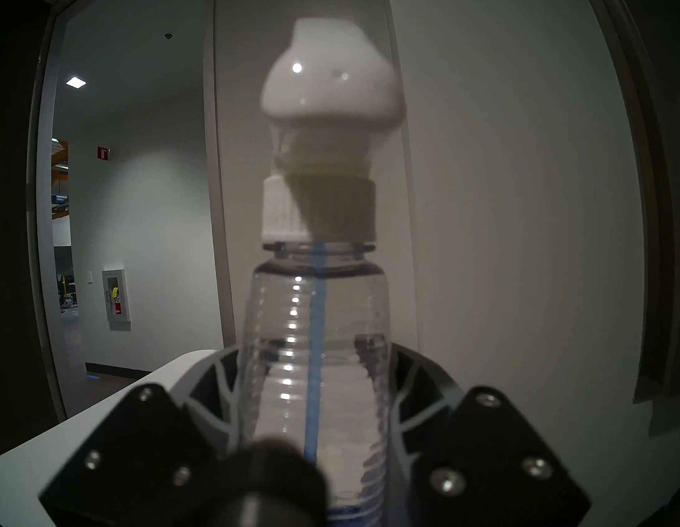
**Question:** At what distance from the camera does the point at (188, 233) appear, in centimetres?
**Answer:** about 250.2 cm

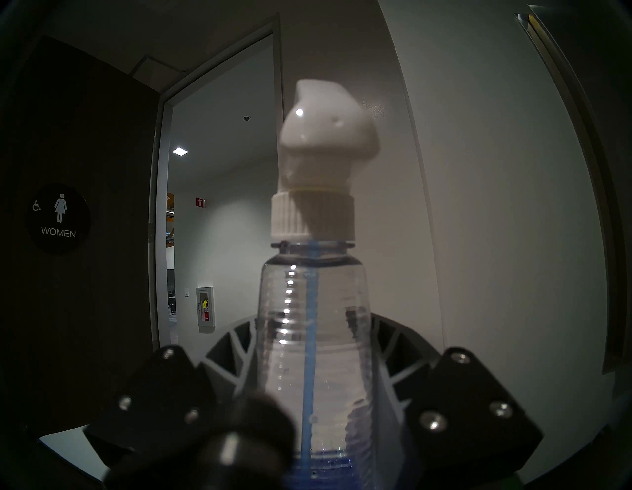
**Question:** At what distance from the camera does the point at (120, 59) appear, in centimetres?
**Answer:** about 101.3 cm

